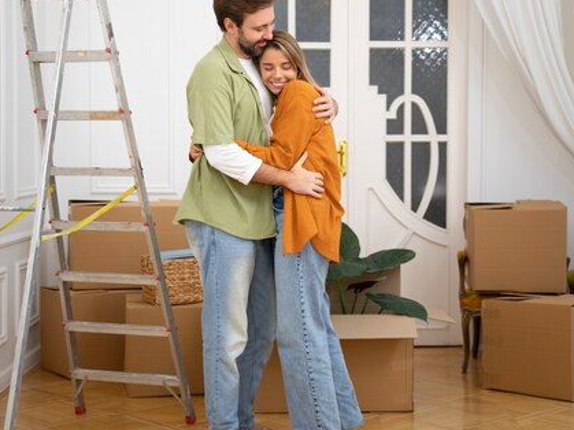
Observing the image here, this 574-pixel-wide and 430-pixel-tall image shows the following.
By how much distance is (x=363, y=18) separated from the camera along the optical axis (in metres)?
5.13

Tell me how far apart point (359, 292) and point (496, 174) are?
1.22 m

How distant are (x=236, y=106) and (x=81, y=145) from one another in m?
2.09

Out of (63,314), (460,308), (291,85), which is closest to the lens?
(291,85)

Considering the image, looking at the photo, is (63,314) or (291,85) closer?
(291,85)

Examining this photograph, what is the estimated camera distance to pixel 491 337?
4.30 meters

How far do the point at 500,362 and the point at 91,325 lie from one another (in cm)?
175

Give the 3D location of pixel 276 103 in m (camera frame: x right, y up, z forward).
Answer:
(-0.04, 0.37, 3.32)

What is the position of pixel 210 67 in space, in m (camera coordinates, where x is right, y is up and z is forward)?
(-0.24, 0.47, 3.17)

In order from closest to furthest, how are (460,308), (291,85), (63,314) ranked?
1. (291,85)
2. (63,314)
3. (460,308)

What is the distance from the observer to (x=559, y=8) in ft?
15.8

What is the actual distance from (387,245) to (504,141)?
2.62 ft

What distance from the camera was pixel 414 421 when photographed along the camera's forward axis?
3.84 m

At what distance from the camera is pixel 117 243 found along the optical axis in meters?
4.46

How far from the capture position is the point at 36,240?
2.93m

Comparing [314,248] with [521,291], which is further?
[521,291]

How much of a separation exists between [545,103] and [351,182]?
1.05 meters

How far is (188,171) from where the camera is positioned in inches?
200

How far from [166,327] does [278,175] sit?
2.72 ft

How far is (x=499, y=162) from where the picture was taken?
16.7 ft

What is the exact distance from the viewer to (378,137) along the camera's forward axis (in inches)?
203

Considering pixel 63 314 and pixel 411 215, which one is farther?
pixel 411 215

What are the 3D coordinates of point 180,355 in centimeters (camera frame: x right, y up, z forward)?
(-39, -52, 370)
